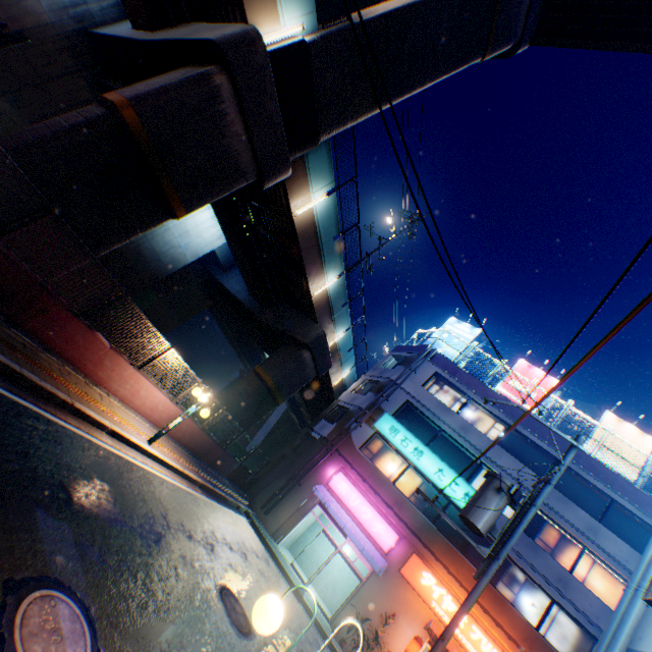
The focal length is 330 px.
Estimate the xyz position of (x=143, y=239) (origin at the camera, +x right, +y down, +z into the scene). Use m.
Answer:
(-10.71, -5.04, 19.09)

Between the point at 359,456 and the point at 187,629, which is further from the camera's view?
the point at 359,456

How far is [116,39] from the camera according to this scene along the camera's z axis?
1138 cm

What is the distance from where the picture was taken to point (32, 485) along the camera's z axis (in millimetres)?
4832

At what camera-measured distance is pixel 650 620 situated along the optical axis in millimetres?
6645

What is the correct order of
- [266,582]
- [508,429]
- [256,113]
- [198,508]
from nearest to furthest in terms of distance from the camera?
[508,429], [256,113], [198,508], [266,582]

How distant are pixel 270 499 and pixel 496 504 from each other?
526 inches

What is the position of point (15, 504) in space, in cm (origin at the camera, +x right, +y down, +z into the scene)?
(-411, 237, 432)

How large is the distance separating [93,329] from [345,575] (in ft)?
62.5

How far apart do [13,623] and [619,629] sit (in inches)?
400

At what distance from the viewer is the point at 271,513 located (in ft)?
60.3

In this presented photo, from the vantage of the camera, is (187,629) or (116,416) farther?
(116,416)

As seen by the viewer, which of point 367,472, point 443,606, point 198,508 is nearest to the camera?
point 198,508

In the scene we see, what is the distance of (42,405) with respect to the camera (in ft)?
21.6

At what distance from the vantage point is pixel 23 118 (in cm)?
1346

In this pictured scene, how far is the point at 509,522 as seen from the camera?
9039 millimetres

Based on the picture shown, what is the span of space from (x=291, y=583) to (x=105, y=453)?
11998 millimetres

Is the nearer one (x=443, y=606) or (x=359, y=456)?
(x=443, y=606)

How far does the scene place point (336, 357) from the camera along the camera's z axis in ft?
78.7

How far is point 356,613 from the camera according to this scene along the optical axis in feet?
48.6

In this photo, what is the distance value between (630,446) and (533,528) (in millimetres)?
7480

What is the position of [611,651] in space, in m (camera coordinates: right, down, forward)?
(5.61, 6.39, 6.40)

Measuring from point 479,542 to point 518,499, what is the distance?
1049cm
